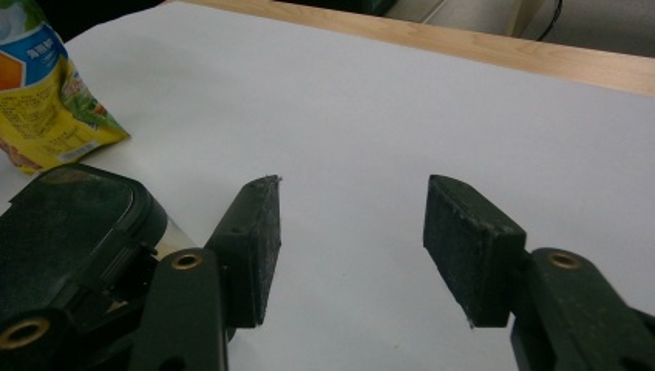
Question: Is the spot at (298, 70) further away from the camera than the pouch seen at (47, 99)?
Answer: yes

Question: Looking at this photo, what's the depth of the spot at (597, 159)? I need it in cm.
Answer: around 22.3 cm

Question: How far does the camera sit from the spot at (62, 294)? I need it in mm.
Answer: around 110 mm

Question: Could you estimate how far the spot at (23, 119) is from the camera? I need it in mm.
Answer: around 245 mm

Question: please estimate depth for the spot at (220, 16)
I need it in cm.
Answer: around 47.6 cm

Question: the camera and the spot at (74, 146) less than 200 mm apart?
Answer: no

